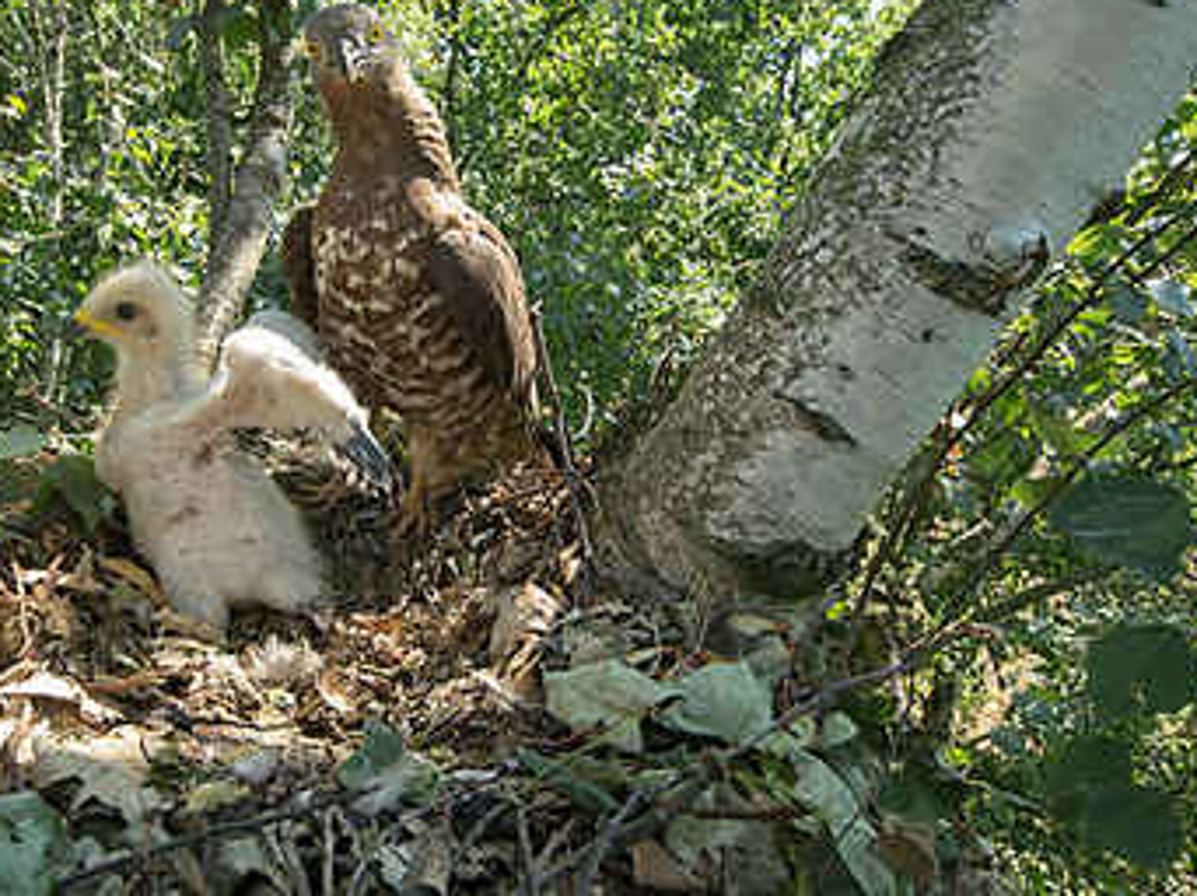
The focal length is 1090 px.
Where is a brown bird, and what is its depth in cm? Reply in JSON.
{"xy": [407, 271], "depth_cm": 107.0}
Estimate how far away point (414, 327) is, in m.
1.092
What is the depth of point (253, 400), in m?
0.905
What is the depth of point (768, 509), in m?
0.668
